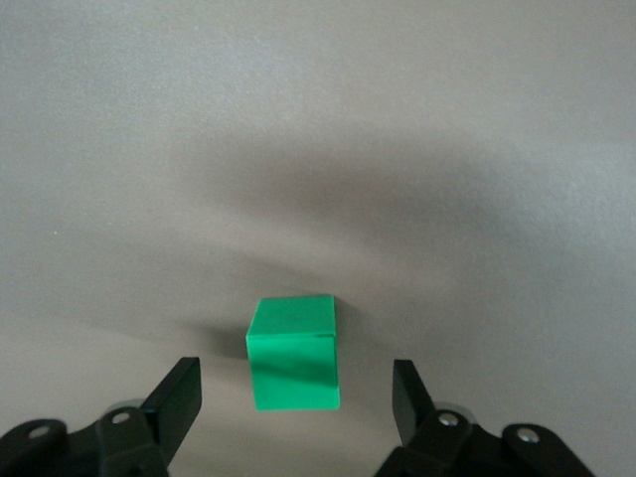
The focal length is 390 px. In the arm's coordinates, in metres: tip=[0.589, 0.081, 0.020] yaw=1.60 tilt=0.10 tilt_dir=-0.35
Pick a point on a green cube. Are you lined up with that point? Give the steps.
Green cube: at (290, 338)
Where the gripper would land: (296, 388)
Gap right in the picture ≈ 0.000 m
Gap up in the picture ≈ 0.032 m
Picture right, in the arm's axes = (cos(yaw), sin(yaw)) = (cos(1.60), sin(1.60)) = (-0.029, 1.000)
Picture up, in the arm's axes = (-sin(yaw), cos(yaw)) = (-1.000, -0.029)
Move = gap right * picture right + gap up * picture up = 0.000 * (-0.029, 1.000) + 0.032 * (-1.000, -0.029) = (-0.032, -0.001) m
New position = tip + move = (0.589, 0.081) + (-0.032, -0.001) = (0.557, 0.080) m
Length of the move = sqrt((-0.032)^2 + (-0.001)^2) = 0.032 m
Lined up (within 0.02 m)? 0.032 >= 0.02, so no
